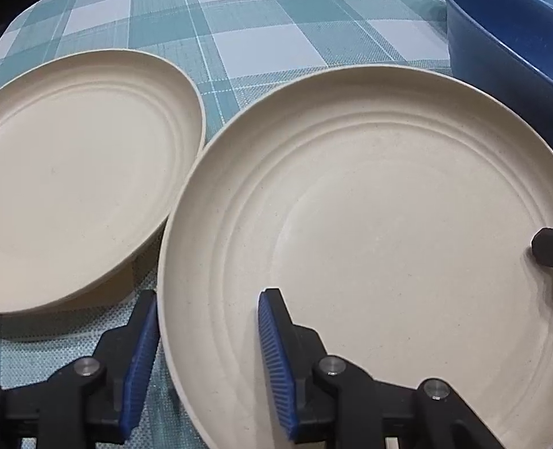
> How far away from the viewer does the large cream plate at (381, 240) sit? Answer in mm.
163 mm
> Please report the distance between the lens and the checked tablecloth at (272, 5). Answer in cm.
30.1 cm
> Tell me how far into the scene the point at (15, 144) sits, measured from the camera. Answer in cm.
18.8 cm
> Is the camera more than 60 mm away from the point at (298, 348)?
Yes
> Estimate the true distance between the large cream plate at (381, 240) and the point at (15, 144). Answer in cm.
23.7 cm
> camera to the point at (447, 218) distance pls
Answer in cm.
16.8 cm
